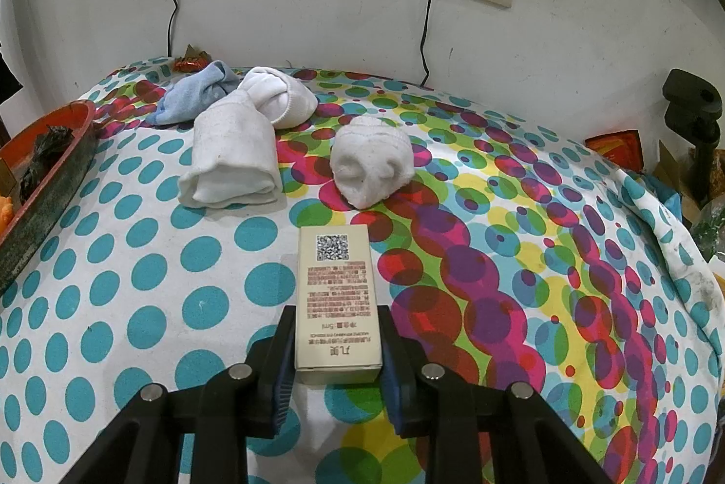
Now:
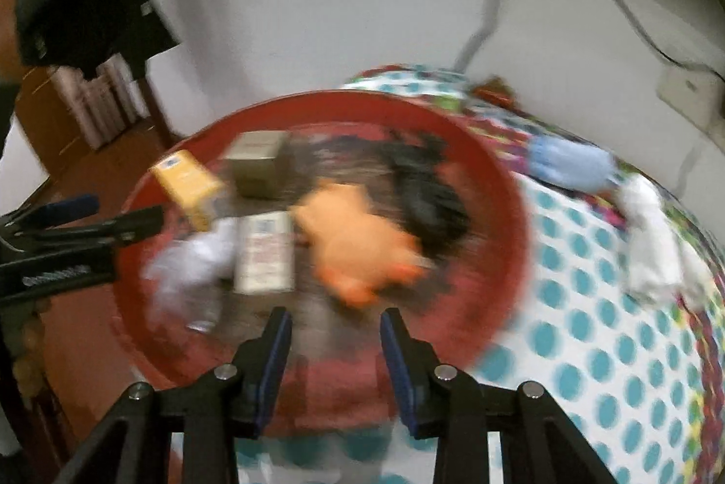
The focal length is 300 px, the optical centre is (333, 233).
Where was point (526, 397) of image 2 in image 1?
on the gripper
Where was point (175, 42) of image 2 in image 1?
[19, 86]
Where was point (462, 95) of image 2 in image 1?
[146, 77]
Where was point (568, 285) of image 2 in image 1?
[110, 213]
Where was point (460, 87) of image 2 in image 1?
[152, 69]
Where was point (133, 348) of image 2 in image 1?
out of view
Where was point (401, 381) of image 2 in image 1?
on the gripper
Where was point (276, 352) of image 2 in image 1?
on the gripper
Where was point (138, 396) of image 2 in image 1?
on the gripper
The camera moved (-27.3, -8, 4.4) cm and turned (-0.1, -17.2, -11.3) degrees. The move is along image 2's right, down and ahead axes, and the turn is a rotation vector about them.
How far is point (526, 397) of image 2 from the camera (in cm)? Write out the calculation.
Match in image 1: it moves with the camera, so can't triangulate
Depth by eye ≈ 5.9 cm
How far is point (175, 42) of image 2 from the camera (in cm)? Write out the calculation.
Match in image 1: (19, 86)
Lens distortion: too large to triangulate
Depth by eye ≈ 69.9 cm
